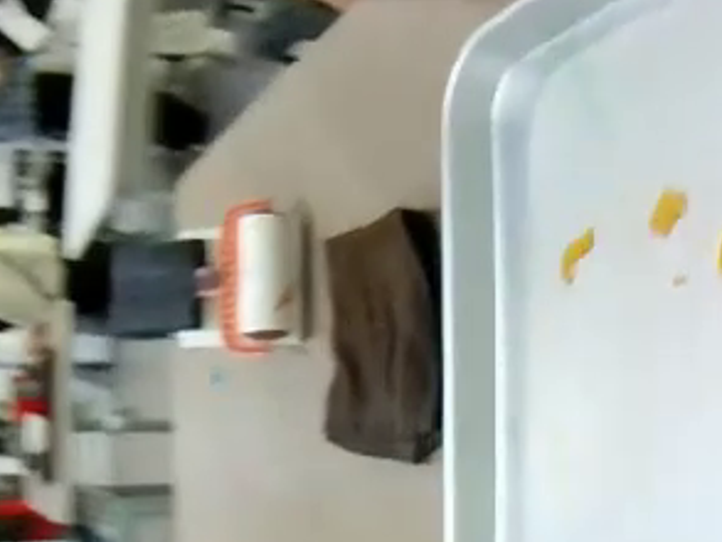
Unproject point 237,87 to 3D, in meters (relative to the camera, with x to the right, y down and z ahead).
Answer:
(-0.549, -0.824, 3.942)

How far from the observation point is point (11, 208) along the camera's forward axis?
18.621 ft

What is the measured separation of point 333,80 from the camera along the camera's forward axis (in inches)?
29.62

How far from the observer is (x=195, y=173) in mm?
1146

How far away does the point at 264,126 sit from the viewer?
0.913m

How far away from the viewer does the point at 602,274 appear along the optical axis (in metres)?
0.426

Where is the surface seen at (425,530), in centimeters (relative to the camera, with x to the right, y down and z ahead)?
(4.2, 16.9, 56.9)

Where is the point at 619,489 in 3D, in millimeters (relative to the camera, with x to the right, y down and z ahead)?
(122, 101, 402)

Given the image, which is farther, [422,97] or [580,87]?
[422,97]

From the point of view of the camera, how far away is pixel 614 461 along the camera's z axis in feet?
1.338

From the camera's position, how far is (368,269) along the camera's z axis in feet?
2.133

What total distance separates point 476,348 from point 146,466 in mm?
3217

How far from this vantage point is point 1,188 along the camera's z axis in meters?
5.593

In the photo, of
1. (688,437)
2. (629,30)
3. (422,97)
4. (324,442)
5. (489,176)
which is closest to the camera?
(688,437)

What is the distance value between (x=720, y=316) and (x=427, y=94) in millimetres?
304

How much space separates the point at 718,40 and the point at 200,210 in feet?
2.753

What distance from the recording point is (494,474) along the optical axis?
48.9 centimetres

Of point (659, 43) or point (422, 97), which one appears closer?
point (659, 43)

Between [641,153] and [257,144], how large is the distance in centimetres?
58.3

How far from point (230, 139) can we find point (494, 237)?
572mm

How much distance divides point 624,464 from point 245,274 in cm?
42.5

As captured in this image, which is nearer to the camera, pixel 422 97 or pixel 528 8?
pixel 528 8

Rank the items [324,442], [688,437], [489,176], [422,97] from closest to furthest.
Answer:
[688,437] < [489,176] < [422,97] < [324,442]
